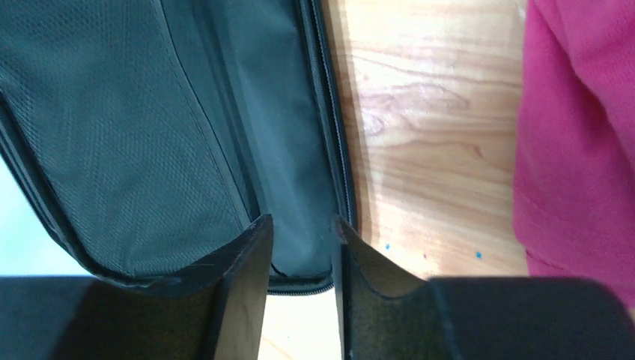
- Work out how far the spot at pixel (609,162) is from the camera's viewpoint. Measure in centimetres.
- Maybe 8cm.
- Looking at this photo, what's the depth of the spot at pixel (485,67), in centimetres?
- Around 11cm.
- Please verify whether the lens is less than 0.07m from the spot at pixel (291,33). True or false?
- False
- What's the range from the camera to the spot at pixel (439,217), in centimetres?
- 15cm, roughly.
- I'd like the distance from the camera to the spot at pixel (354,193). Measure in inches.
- Approximately 7in.
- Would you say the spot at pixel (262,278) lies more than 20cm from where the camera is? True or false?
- False
